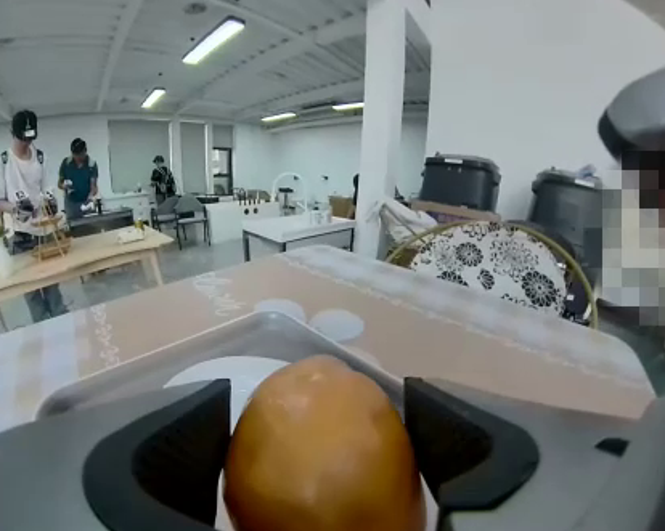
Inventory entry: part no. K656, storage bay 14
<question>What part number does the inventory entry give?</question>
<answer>K656</answer>
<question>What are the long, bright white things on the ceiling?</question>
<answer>Ceiling lights</answer>
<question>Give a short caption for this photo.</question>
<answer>Gripper at work in a busy white room</answer>
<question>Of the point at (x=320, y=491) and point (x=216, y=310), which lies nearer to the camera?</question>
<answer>The point at (x=320, y=491).</answer>
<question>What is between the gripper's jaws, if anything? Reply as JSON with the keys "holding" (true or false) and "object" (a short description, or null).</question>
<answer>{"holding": true, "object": "rounded orange-brown item, possibly a fruit"}</answer>
